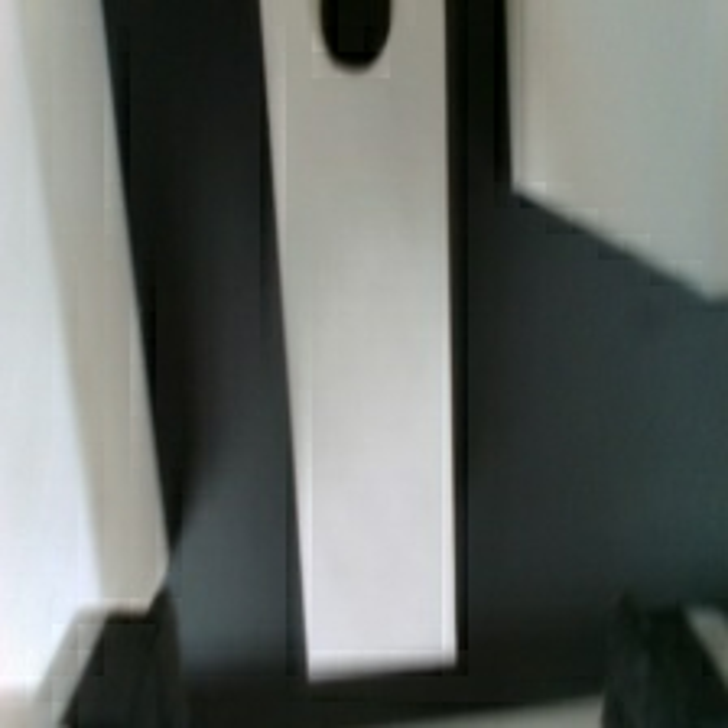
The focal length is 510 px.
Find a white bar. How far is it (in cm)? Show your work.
Position in the image: (359, 160)
Edge pixels: (288, 340), (447, 328)
Span in the image = √((447 - 288)² + (340 - 328)²) = 159 px
Actual span ≈ 2.9 cm
Depth = focal length · actual span / span in the image = 510 · 2.9 / 159 = 9.3 cm
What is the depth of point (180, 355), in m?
0.126
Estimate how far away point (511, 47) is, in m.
0.114
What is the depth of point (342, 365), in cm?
9.5
